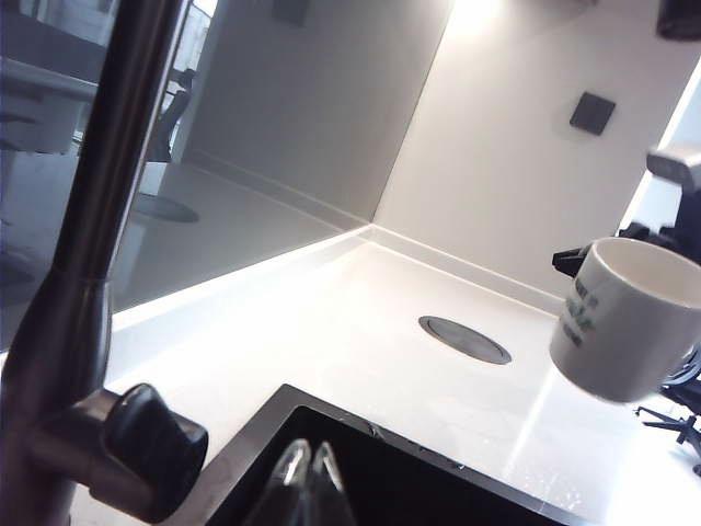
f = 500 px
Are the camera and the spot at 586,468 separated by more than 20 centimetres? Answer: yes
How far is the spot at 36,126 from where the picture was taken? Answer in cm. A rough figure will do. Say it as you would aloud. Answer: twenty-seven centimetres
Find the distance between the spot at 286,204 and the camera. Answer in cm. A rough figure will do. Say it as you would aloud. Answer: seventy centimetres
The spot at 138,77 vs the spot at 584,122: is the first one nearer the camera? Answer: yes
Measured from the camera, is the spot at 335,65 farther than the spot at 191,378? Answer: yes
